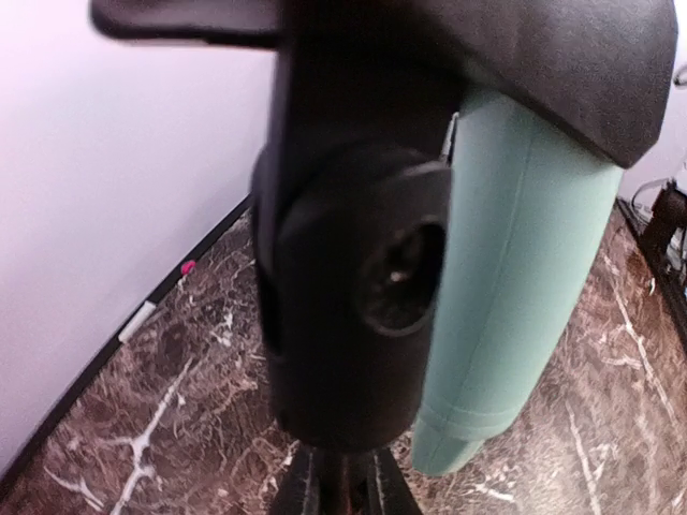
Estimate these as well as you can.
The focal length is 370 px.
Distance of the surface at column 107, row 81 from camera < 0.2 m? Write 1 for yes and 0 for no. 0
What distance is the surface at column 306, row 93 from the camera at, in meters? 0.034
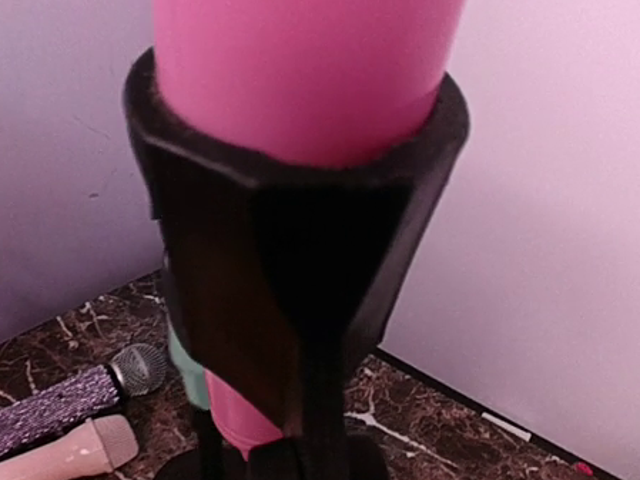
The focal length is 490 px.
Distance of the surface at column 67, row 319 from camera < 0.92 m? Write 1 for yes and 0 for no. 1
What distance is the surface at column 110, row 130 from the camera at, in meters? 0.562
